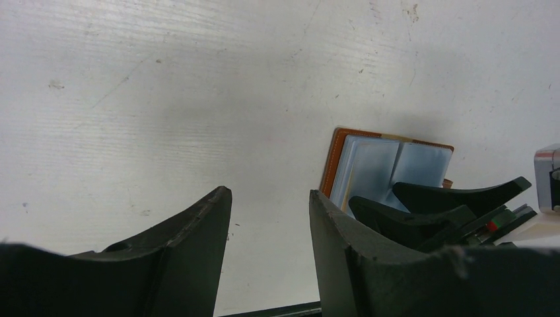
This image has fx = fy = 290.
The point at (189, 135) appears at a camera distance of 0.244 meters.
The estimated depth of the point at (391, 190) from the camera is 0.329 meters.
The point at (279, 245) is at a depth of 0.319 meters.
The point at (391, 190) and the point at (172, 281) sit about 0.302 meters from each other.
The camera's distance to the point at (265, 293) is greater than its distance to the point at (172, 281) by 0.267 meters.
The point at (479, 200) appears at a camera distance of 0.254 meters.
